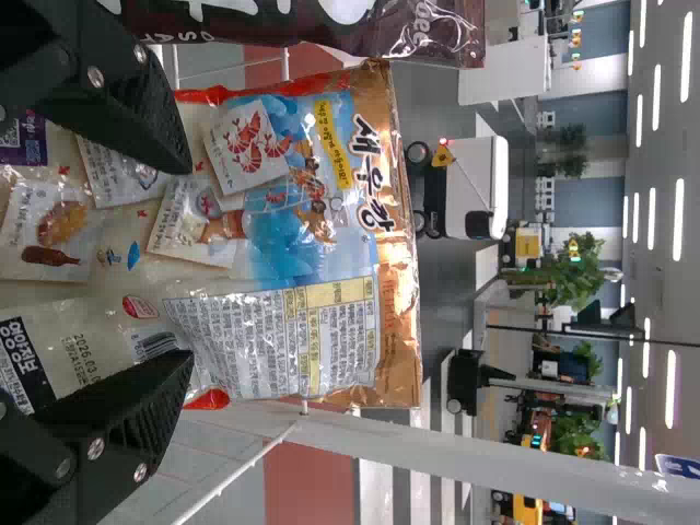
The spot at <440, 36> vs the spot at <424, 307>, which is nearer the lens?
The spot at <440, 36>.
The spot at <271, 19> vs the spot at <483, 186>, which is nearer the lens?
The spot at <271, 19>.
The spot at <433, 186> vs the spot at <514, 277>, which is nearer the lens?
The spot at <433, 186>.
What distance separates the spot at <483, 186> from the spot at <424, 307>?
About 1.52 m.
Quick one: depth of the spot at <454, 292>?
About 5.04 m.
What's the spatial distance between the spot at <440, 36> and the spot at <454, 292>?
About 5.00 m.
